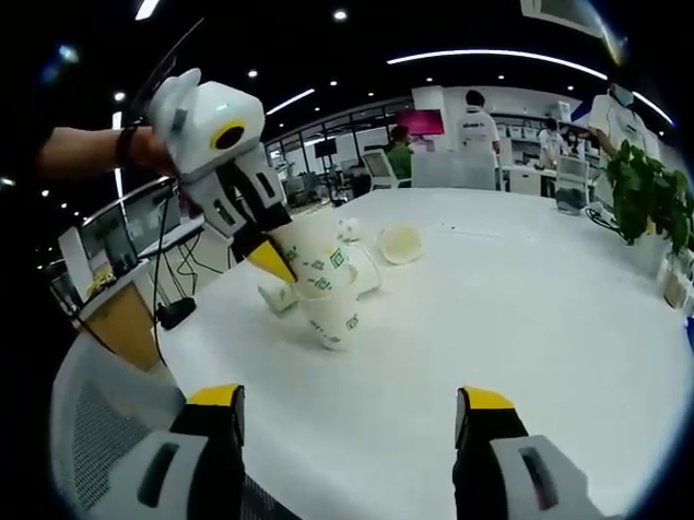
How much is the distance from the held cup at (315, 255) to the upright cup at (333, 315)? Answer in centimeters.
6.9 centimeters
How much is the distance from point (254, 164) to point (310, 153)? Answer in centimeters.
562.2 centimeters
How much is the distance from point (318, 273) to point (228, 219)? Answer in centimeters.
9.4 centimeters
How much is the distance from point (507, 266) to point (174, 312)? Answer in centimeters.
67.0 centimeters
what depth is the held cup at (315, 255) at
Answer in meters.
0.199 meters
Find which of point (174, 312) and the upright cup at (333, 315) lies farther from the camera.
point (174, 312)
